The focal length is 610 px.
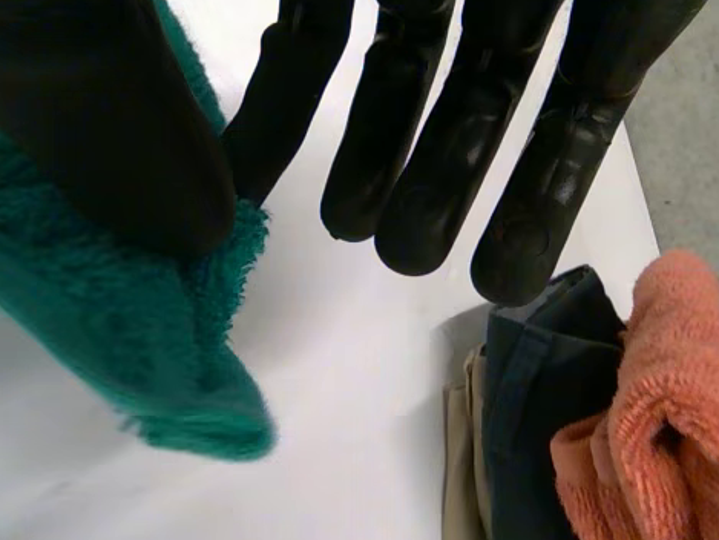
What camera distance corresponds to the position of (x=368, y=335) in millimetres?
283

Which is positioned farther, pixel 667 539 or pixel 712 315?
pixel 712 315

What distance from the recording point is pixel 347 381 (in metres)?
0.268

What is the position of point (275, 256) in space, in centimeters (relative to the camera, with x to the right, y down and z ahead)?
(-3.5, -0.5, 25.2)

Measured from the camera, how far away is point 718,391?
17.8cm

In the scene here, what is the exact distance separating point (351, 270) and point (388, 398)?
6.3 centimetres

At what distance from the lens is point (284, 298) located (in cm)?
25.1

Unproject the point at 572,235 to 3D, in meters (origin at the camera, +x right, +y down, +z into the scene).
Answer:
(0.162, -0.026, 0.471)

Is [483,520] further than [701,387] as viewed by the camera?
Yes

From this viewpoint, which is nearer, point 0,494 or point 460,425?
point 0,494

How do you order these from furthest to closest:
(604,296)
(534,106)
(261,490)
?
(534,106) → (604,296) → (261,490)

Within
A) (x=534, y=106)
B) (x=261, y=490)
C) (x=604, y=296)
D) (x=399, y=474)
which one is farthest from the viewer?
(x=534, y=106)

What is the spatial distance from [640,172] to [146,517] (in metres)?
0.579

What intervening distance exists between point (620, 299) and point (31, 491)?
0.473 metres

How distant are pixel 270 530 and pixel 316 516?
0.077 feet

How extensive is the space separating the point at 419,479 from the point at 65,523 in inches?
6.54

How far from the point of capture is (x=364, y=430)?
0.270 m

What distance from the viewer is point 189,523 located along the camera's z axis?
20.3 centimetres

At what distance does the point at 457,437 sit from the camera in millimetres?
302

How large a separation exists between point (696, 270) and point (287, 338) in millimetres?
188

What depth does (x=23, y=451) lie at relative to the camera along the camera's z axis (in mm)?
170

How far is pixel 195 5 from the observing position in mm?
246

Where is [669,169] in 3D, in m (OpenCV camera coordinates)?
(0.299, -0.097, 0.602)
